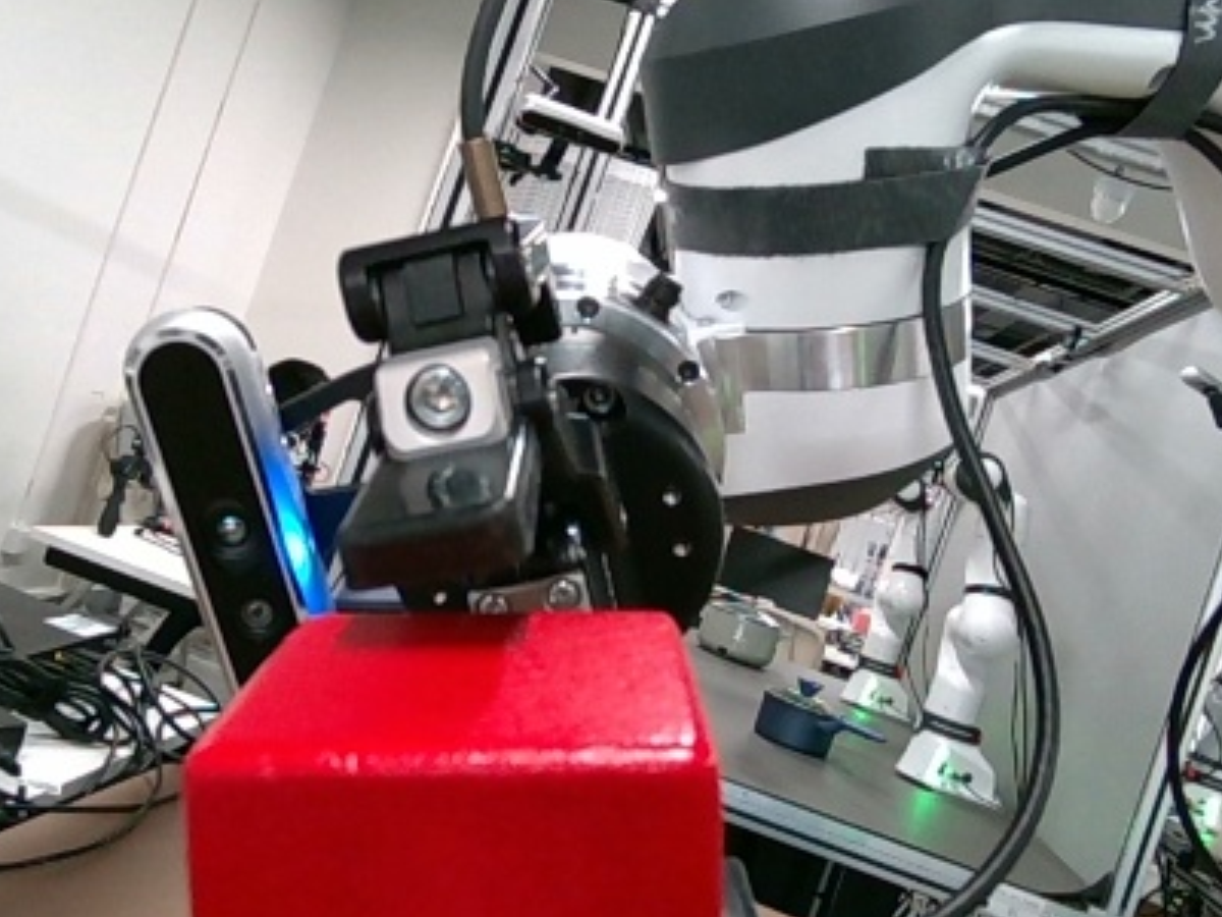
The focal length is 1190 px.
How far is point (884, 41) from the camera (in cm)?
36.6
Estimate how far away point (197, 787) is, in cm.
10.6
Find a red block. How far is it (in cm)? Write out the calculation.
Location: (453, 817)
Endpoints: (193, 903), (719, 903)
Size in the image = 719 − 193 = 526 px
True size ≈ 4.7 cm
Distance = focal length × true size / size in the image = 1190 × 4.7 / 526 = 10.6 cm
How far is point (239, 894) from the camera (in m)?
0.106
